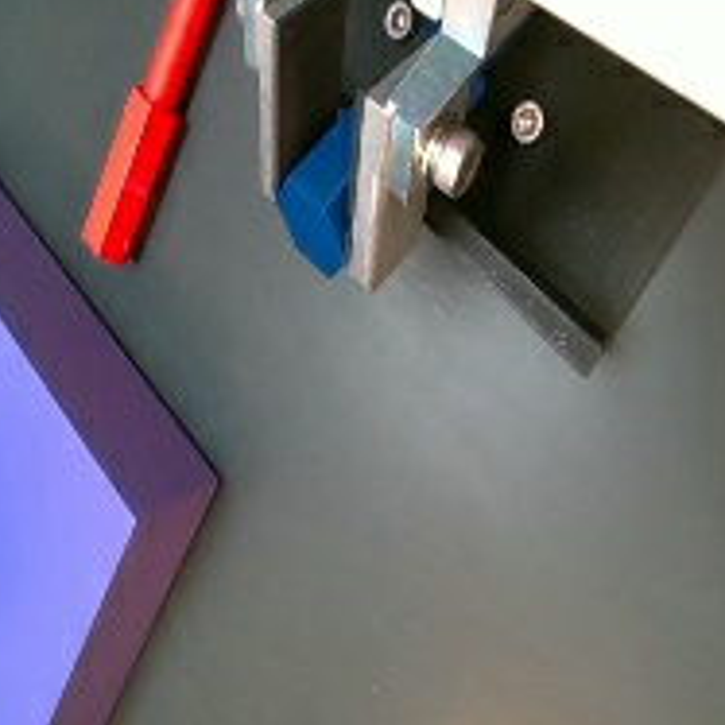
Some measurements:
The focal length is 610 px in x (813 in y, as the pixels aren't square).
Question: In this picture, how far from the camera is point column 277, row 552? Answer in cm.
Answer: ~24.7cm

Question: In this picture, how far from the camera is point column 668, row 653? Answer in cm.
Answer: ~19.6cm

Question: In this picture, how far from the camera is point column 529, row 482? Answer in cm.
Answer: ~20.8cm

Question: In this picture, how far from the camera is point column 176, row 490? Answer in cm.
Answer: ~22.9cm

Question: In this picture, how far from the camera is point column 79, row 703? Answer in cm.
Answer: ~24.6cm

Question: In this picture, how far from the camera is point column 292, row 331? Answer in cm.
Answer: ~23.8cm

